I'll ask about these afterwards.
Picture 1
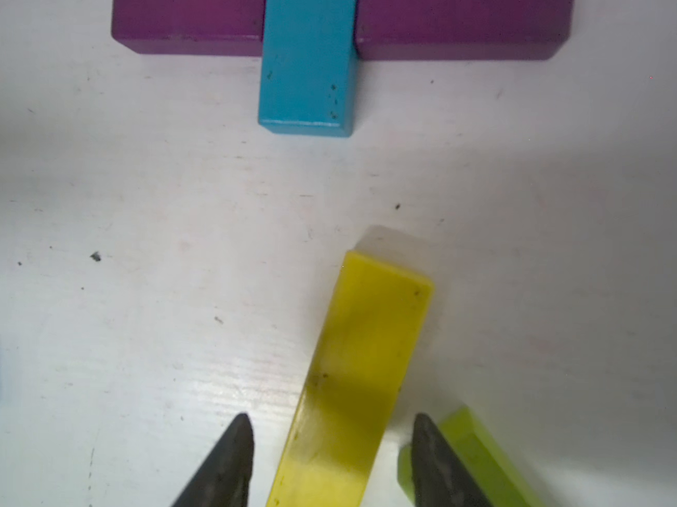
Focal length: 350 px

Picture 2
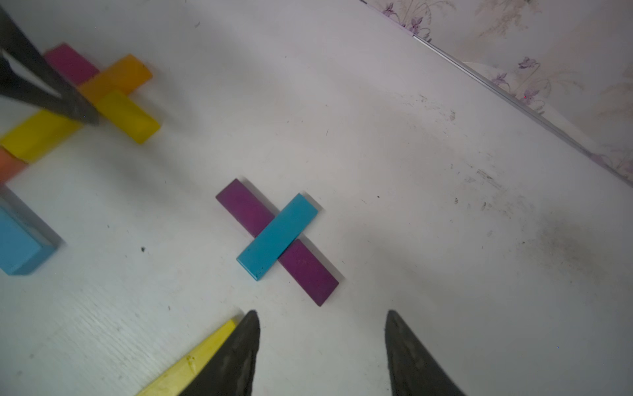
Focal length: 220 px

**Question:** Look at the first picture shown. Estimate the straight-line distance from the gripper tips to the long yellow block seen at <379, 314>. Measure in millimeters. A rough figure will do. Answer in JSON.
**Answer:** {"result_mm": 35}

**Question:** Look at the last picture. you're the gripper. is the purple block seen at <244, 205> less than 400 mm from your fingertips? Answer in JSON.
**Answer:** {"result": true}

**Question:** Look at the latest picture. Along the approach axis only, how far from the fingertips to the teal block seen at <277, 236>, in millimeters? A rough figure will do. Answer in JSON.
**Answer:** {"result_mm": 125}

